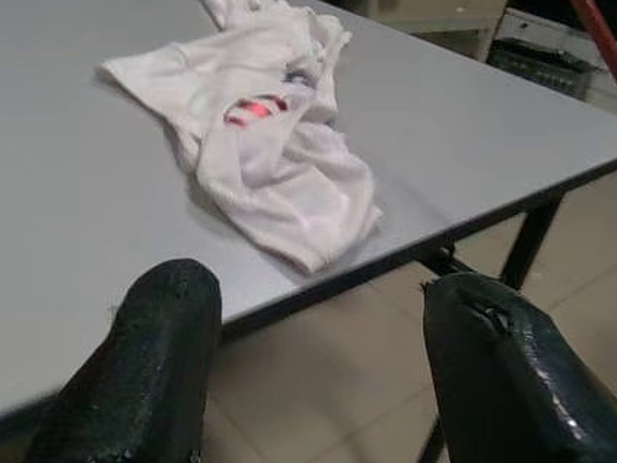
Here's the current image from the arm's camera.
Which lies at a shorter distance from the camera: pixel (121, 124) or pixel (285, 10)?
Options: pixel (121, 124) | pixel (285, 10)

pixel (121, 124)

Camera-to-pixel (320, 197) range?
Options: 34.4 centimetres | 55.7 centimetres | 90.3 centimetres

34.4 centimetres

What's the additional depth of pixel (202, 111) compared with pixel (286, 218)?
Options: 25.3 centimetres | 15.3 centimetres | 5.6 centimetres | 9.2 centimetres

9.2 centimetres

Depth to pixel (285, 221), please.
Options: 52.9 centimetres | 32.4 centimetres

32.4 centimetres

